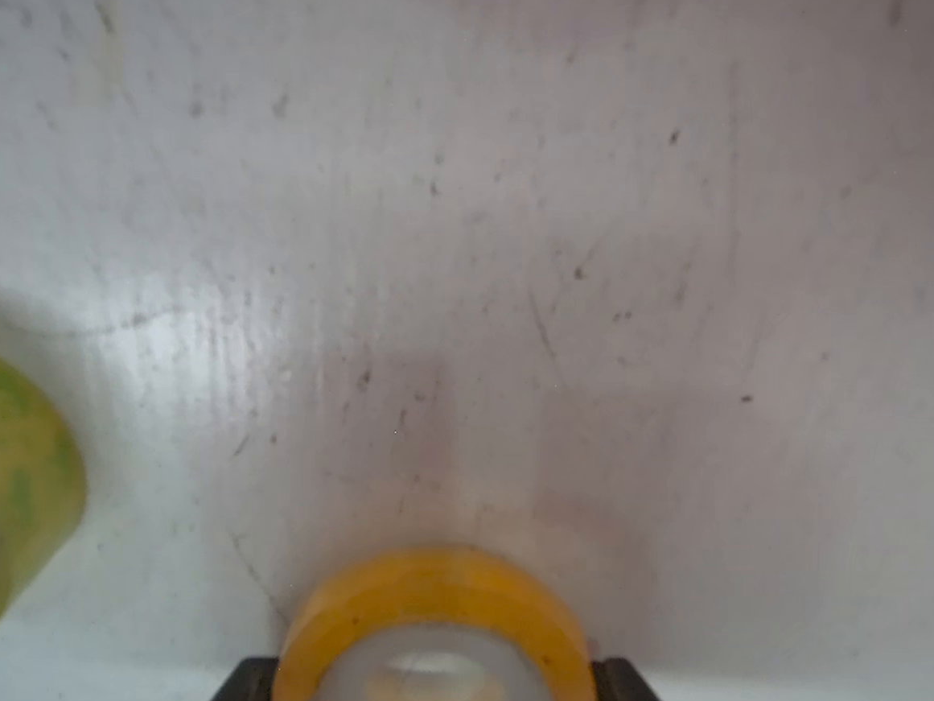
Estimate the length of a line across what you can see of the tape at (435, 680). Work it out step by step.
True size ≈ 5.0 cm
Opposite edges: (274, 684), (593, 684)
Size in the image = 593 - 274 = 319 px
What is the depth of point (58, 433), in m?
0.083
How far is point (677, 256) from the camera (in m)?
0.078
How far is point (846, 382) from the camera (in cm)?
8.7
